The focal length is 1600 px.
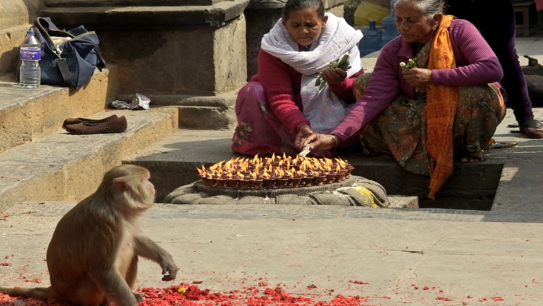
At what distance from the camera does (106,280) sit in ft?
17.5

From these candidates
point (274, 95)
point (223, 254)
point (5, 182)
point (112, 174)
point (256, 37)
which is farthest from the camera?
point (256, 37)

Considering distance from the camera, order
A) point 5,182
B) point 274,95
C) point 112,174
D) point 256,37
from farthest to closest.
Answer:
1. point 256,37
2. point 274,95
3. point 5,182
4. point 112,174

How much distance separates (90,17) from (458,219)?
614cm

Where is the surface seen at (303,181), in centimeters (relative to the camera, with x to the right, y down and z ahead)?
(19, 17, 944)

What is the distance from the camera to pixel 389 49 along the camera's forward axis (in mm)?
10750

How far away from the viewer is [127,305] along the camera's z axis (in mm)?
5340

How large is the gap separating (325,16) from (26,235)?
416cm

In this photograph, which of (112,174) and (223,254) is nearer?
(112,174)

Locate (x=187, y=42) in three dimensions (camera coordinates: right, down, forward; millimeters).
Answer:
(-712, -932, 13484)

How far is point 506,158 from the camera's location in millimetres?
10906

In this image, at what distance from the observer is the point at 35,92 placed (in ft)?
37.8

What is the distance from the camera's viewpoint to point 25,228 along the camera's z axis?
25.8 feet

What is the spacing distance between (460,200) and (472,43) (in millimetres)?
1192

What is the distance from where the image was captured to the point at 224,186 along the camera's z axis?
949 cm

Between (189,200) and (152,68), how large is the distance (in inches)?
180

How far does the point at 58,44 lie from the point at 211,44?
59.8 inches

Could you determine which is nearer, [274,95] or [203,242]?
[203,242]

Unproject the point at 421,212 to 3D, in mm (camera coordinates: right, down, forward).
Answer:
(791, 311, 8406)

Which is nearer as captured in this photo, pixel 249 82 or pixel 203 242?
pixel 203 242

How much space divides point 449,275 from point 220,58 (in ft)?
25.0

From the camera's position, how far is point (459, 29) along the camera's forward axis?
10266 mm

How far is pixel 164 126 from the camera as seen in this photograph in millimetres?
13242
